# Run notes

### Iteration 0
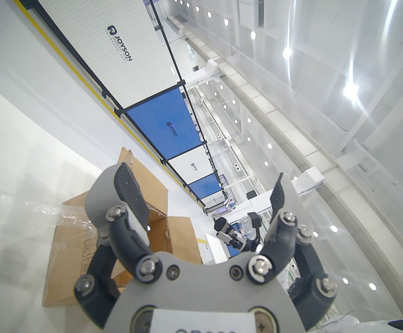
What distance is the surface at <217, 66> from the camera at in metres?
9.08
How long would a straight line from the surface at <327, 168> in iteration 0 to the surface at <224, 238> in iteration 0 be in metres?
7.80

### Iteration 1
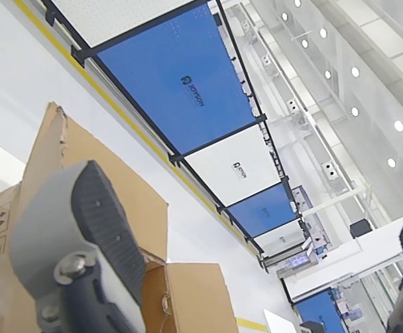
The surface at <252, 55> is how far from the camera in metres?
9.75
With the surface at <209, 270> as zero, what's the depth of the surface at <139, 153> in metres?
2.15
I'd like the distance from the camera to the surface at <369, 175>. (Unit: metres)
8.18
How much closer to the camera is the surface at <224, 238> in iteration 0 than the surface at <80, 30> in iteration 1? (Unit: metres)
1.84
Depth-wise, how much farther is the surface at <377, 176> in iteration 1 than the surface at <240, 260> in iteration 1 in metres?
3.57
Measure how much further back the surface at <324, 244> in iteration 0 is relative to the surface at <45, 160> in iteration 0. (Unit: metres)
6.13
